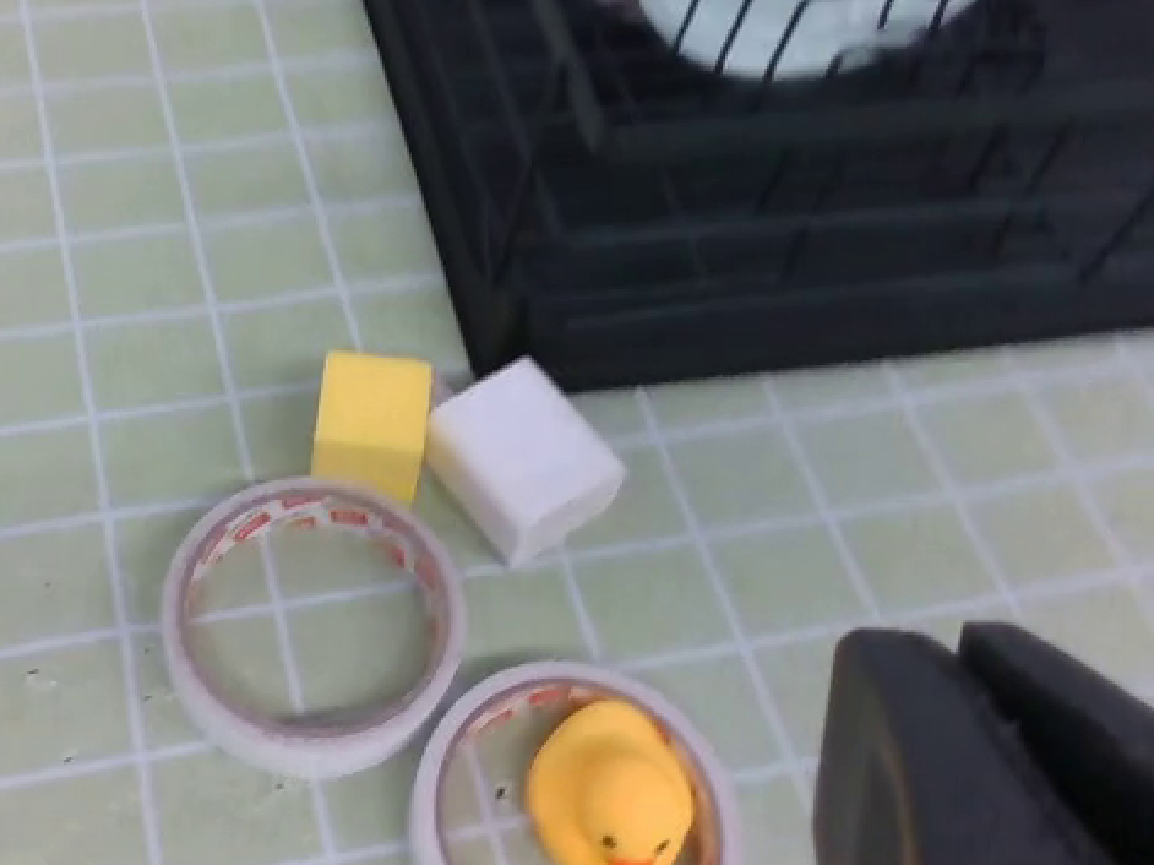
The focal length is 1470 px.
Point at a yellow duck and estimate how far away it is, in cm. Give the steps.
Position in the image: (611, 800)
Opposite edges: (548, 735), (674, 862)
Apparent size = √((674 − 548)² + (862 − 735)²) = 179 px
Actual size ≈ 5.0 cm
Distance = focal length × actual size / apparent size = 1470 × 5.0 / 179 = 41.1 cm
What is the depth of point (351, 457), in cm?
48.3
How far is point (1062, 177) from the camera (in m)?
0.631
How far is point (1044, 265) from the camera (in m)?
0.554
